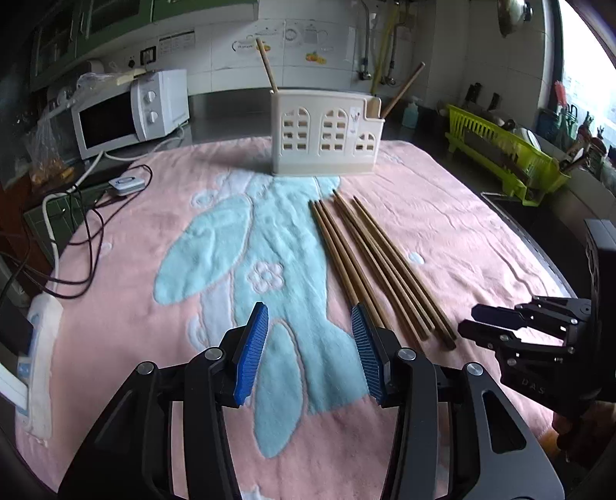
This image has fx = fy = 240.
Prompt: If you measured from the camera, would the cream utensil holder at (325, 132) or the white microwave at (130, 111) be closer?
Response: cream utensil holder

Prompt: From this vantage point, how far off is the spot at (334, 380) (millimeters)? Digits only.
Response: 158

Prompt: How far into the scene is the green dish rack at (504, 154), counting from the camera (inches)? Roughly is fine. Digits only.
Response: 19

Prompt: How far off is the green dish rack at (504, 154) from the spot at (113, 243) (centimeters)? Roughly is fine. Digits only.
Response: 91

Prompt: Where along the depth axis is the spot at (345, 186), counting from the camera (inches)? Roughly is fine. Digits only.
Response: 15

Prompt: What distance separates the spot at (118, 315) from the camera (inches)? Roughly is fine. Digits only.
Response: 7

